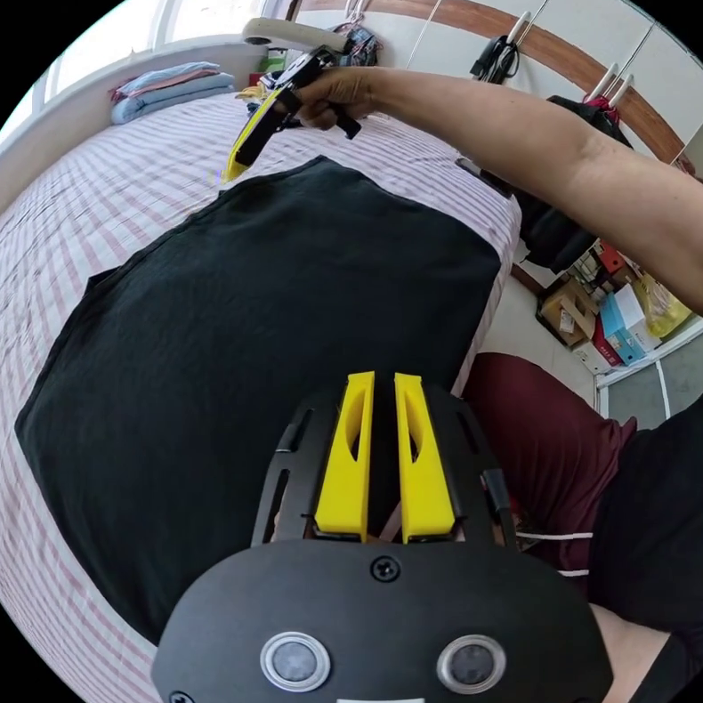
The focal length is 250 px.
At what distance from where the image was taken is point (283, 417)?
0.26 m

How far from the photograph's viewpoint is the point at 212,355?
0.28m

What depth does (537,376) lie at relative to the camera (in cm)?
41.3

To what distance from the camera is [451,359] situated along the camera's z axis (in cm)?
33.3

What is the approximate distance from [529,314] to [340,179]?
2204 millimetres

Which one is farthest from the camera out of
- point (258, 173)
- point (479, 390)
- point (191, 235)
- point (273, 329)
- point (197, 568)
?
point (258, 173)

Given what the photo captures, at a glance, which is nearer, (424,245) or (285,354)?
(285,354)

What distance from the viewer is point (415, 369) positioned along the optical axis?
0.32 metres

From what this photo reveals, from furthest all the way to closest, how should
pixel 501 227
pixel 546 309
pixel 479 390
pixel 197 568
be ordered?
pixel 546 309, pixel 501 227, pixel 479 390, pixel 197 568

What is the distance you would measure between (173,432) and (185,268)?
0.25m

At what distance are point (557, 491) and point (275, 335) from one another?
1.901ft

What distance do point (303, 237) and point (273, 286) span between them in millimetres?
125

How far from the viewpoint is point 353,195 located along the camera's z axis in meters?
0.51

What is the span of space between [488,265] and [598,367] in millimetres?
2522

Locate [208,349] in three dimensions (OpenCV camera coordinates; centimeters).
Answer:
(-17.7, -0.6, 28.6)

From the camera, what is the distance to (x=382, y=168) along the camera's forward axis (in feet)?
2.17

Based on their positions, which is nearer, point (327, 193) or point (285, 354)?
point (285, 354)

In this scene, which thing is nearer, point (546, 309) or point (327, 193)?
point (327, 193)

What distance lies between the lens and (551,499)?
339 mm

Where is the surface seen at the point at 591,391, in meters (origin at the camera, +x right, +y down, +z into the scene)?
(2.339, 0.333, 1.716)

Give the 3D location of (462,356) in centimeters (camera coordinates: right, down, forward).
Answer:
(16.1, 0.5, 34.3)

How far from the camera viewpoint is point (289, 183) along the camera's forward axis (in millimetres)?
500

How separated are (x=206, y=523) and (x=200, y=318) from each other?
0.808 feet
